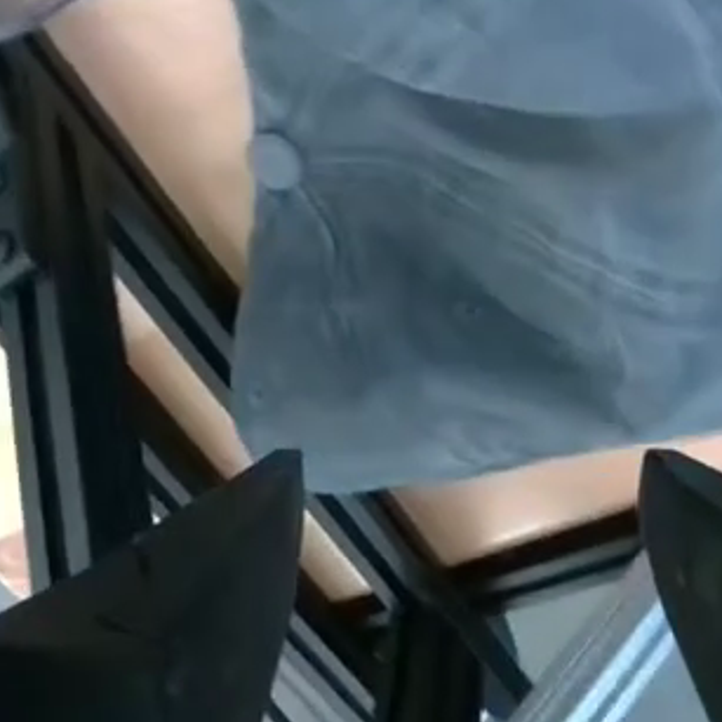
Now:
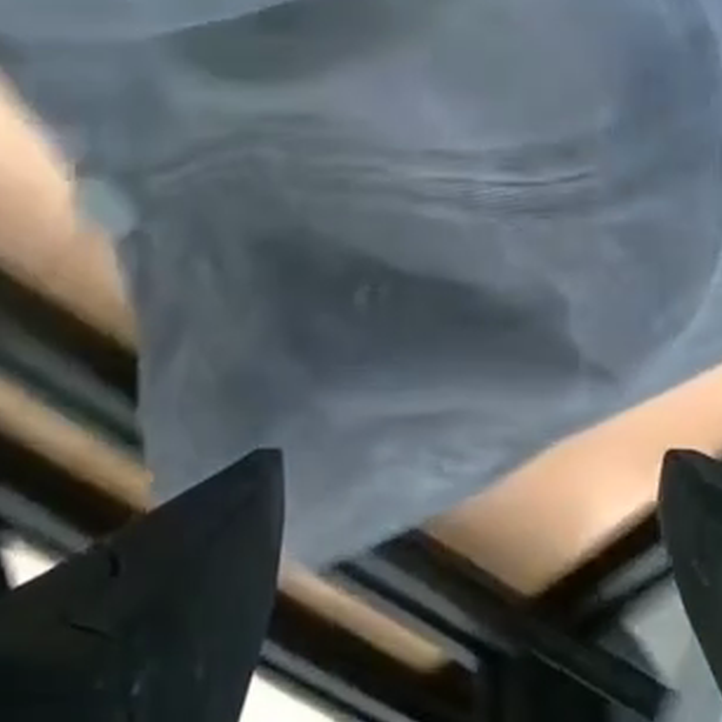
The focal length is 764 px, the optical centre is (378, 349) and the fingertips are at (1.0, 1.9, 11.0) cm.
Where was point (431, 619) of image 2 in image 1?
[371, 556]
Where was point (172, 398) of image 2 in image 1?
[280, 339]
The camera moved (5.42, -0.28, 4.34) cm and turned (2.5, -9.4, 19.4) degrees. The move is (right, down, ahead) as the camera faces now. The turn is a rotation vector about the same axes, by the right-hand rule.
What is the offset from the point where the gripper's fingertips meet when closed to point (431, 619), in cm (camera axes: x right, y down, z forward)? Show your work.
Match in image 1: (371, 556)
Lens distortion: small
Corrected for the turn = (371, 556) rotated by (-2.5, 9.4, -19.4) degrees = (573, 565)
Disparity in x = 573 − 431 = 142 px
Pixels from centre = 573 − 378 = 195 px
Depth = (focal length × move right − pixels from centre × move ahead) / disparity = (764 × 5.42 − 195 × 4.34) / 142 = (4140.88 − 846.3) / 142 = 3294.58 / 142 = 23.2 cm
Right of the camera = (x − centre x) × depth / focal length = (431 − 378) × 23.2 / 764 = 1.6 cm
Down from the camera = (y − centre y) × depth / focal length = (619 − 349) × 23.2 / 764 = 8.2 cm
Offset = (right, down, depth) − fingertips = (1.6, 8.2, 23.2) − (1.0, 1.9, 11.0) = (0.6, 6.3, 12.2) cm
Between the fingers? no
